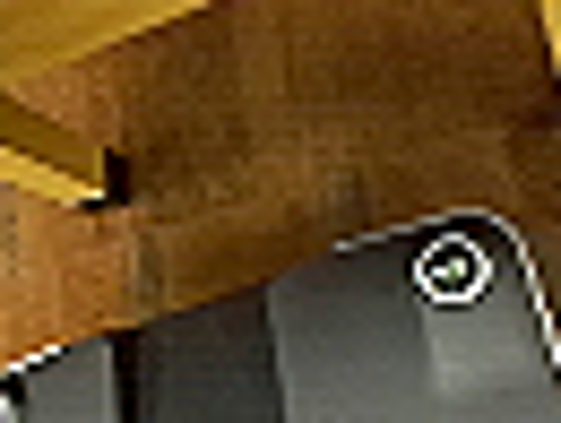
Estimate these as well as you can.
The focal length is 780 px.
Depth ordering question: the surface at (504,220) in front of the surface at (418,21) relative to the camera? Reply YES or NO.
YES

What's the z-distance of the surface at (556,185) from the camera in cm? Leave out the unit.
90.7

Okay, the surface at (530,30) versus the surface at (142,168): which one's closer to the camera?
surface at (530,30)

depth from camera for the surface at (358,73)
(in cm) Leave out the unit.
104.9

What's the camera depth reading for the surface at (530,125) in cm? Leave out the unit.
93.4

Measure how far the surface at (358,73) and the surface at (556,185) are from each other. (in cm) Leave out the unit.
29.0

